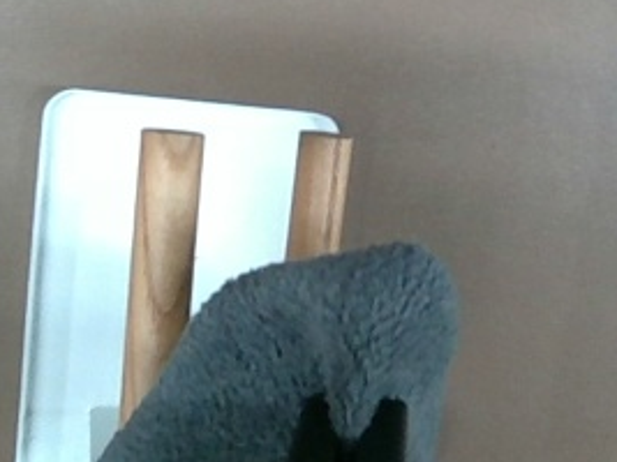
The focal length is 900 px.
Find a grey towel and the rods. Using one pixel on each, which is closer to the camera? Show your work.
Grey towel: at (322, 336), depth ≈ 15.6 cm
Rods: at (160, 252), depth ≈ 21.1 cm
Comparison: 15.6 < 21.1
Closer to the camera: grey towel
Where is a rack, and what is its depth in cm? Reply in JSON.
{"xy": [77, 276], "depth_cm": 32.3}
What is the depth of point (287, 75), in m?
0.343
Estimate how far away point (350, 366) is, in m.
0.153
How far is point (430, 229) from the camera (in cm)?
36.8
